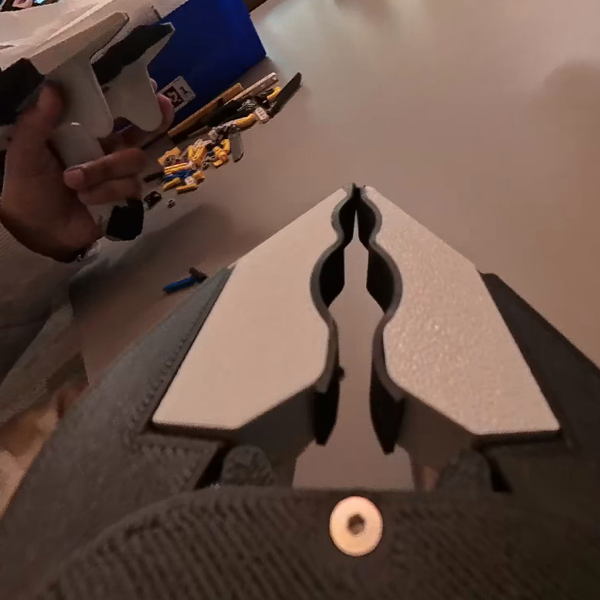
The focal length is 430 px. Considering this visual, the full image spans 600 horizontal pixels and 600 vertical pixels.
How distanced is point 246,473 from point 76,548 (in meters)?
0.020

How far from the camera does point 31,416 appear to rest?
363 mm

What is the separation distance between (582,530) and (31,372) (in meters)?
0.414

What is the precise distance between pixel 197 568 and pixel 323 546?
0.044 ft

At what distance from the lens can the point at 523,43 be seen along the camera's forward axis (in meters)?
0.295

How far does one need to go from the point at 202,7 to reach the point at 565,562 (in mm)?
575

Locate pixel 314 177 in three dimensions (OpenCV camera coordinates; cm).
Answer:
(1.4, -9.9, 32.8)

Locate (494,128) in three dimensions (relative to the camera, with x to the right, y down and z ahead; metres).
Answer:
(0.133, -0.117, 0.261)

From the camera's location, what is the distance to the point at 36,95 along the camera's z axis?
11.08 inches

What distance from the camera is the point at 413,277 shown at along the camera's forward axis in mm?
91

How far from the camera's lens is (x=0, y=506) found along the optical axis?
0.996ft

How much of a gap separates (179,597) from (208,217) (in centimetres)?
33.8

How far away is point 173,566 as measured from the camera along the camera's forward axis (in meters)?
0.055

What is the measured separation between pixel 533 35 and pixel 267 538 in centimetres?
38.8

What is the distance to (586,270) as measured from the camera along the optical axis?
0.603 ft

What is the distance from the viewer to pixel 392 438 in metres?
0.082

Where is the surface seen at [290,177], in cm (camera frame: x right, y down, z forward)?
(-0.5, -10.3, 34.3)

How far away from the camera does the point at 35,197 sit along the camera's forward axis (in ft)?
1.083
